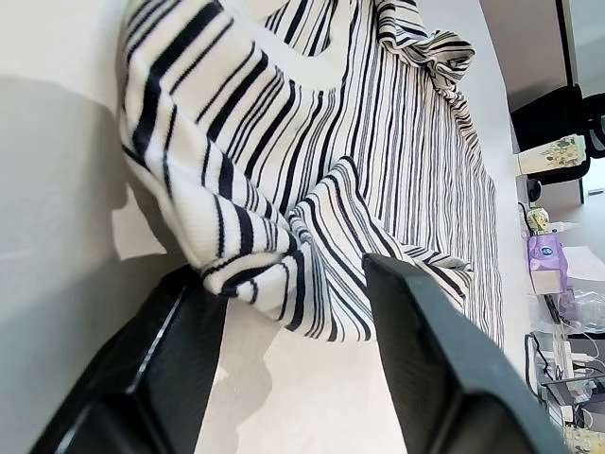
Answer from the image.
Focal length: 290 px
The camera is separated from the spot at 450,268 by 22 centimeters.
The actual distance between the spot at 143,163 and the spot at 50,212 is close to 3 centimeters.
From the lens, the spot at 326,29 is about 16 centimeters away.
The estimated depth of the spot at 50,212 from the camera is 7 centimeters.
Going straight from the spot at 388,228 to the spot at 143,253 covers 15 centimeters.
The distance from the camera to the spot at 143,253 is 8 centimeters.
